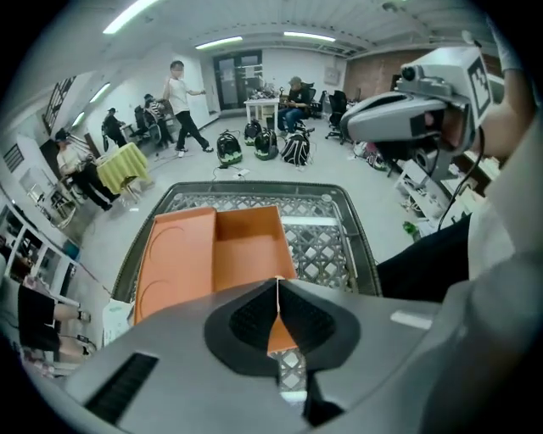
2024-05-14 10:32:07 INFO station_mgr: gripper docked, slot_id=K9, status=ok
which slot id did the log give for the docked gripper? K9
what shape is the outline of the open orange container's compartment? roughly rectangular
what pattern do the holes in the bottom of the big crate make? diamond lattice
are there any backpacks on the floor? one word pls Yes
what depth is the box at (247, 247) at
Measure in feet. Answer in JSON. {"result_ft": 0.9}
